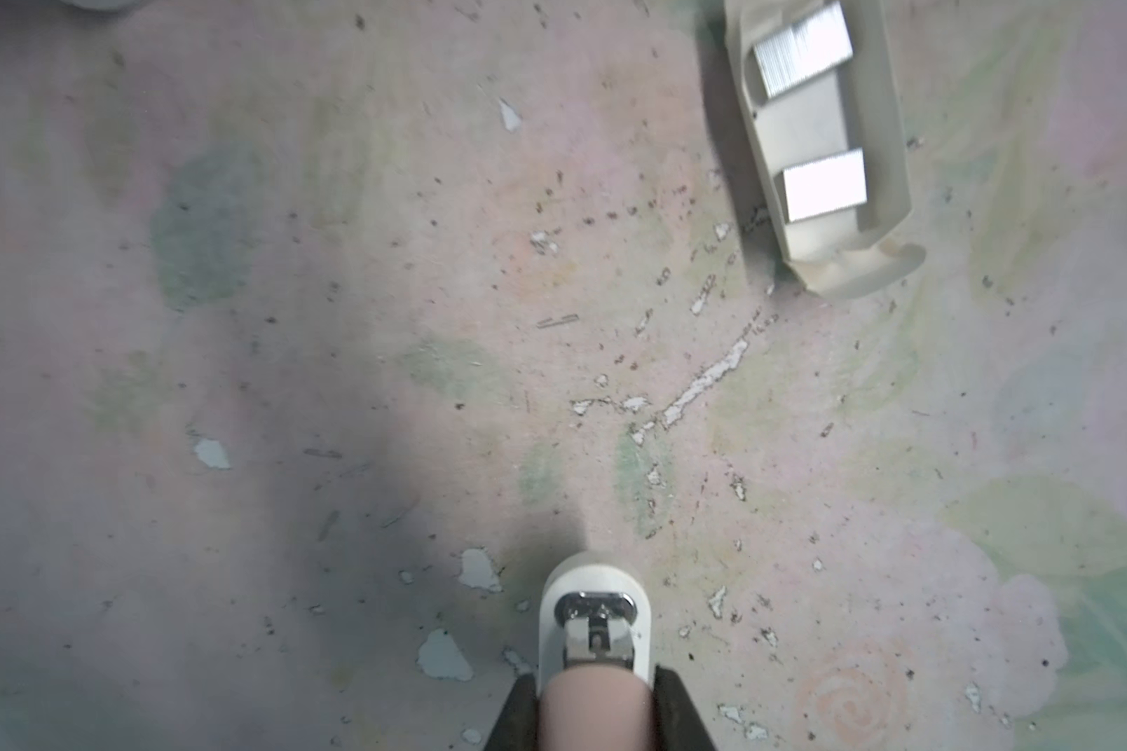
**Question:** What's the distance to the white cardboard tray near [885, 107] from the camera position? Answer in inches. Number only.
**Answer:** 4.8

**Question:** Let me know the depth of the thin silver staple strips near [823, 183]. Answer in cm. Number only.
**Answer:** 12.2

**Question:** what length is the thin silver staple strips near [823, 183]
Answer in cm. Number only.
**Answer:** 2.1

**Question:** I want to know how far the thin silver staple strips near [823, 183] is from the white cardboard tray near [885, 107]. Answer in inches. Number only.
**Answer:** 0.9

